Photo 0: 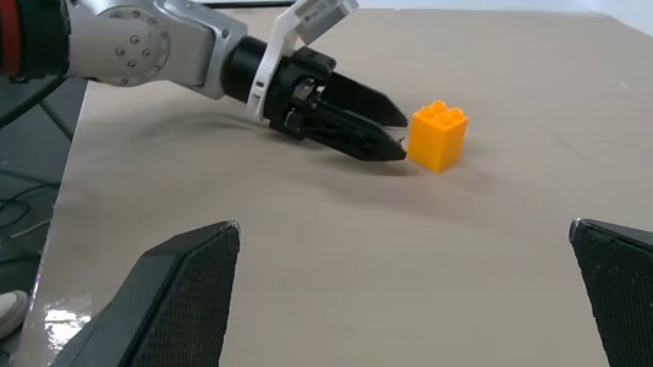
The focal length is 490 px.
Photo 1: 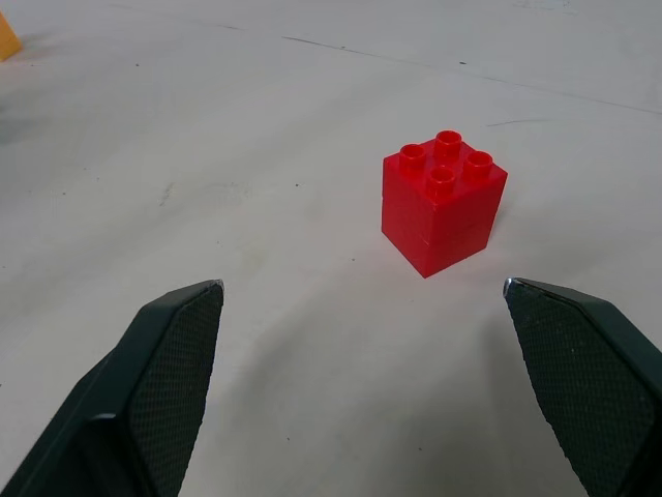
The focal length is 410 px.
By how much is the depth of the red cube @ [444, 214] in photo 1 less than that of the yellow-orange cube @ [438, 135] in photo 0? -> 21.9 cm
